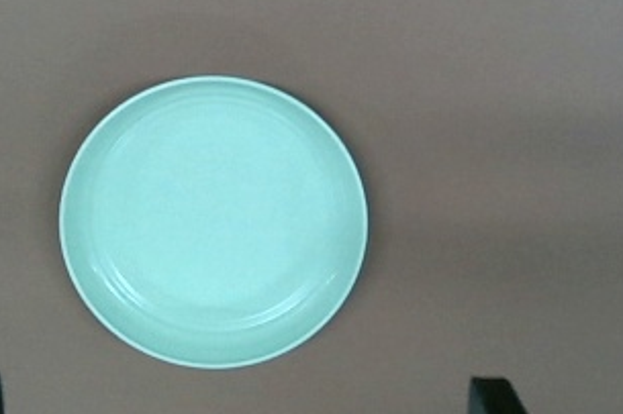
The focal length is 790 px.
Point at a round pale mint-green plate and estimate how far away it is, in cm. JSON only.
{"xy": [215, 204], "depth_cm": 53.0}
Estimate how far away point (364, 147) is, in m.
0.528
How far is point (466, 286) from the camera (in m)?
0.549
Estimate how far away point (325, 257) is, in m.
0.532
